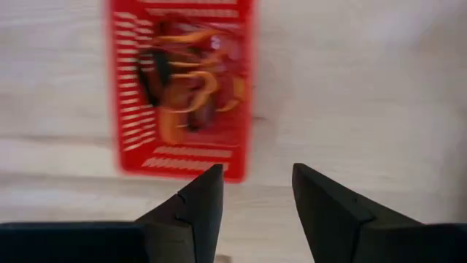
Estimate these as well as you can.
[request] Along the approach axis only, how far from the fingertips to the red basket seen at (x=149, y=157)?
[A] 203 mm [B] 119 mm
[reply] B
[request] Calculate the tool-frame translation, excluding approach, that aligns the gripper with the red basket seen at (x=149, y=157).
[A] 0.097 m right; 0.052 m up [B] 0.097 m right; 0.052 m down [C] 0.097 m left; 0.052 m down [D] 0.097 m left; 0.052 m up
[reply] C
